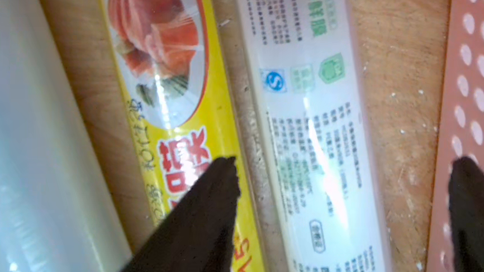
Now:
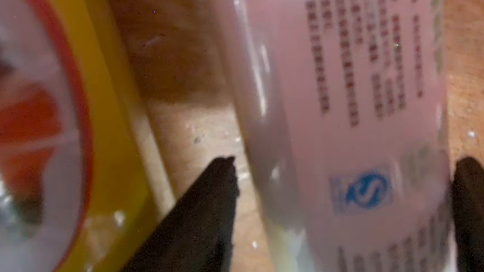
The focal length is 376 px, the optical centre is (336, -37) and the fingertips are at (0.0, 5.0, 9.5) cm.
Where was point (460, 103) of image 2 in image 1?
[411, 69]
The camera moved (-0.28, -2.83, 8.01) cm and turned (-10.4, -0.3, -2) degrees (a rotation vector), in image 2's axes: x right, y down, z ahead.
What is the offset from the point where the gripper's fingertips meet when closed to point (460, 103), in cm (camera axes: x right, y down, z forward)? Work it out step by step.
In image 1: (411, 69)
Lens distortion: small
With the camera's turn undone = (411, 69) rotated by (10.4, 0.3, 2) degrees = (408, 1)
Parallax in y = 1 - 103 = -102 px
Pixels from centre = 1 - (-37) = 38 px
Depth = (focal length · move down - pixels from centre · move ahead) / parallax = (376 · (-2.83) - 38 · 8.01) / (-102) = (-1064.08 - 304.38) / (-102) = -1368.46 / (-102) = 13.4 cm
Right of the camera ≈ 4.4 cm
Down from the camera ≈ 4.7 cm
From the fingertips = (right, down, depth) - fingertips = (4.4, 4.7, 13.4) - (0.0, 5.0, 9.5) = (4.4, -0.3, 3.9) cm
Is that point where the fingertips would close? no
